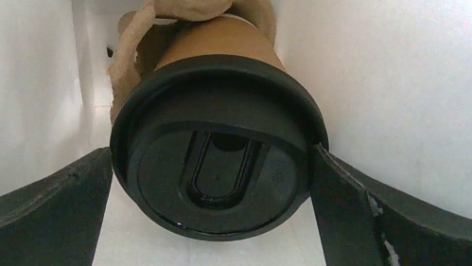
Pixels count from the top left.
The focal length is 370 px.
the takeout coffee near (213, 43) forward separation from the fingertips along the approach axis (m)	0.04
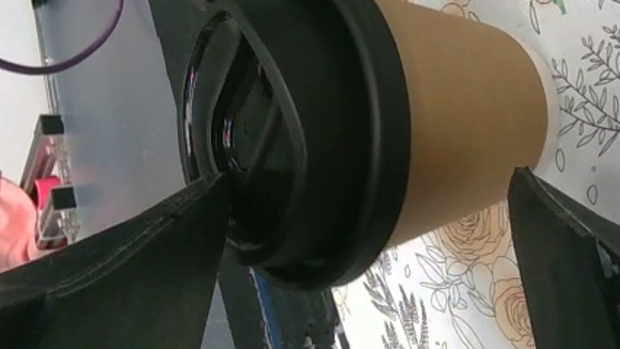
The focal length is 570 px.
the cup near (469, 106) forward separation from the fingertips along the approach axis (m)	0.02
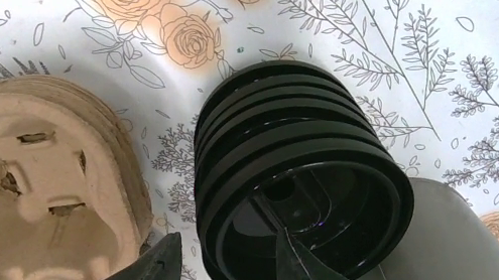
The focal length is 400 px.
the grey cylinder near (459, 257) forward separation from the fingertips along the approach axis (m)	0.02
